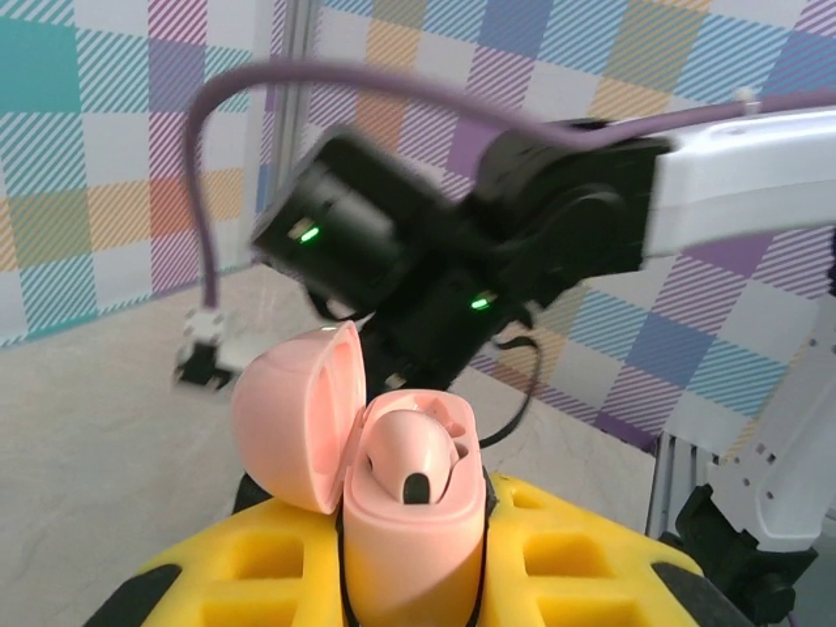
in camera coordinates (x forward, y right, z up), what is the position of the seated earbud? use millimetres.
(68, 0, -19)
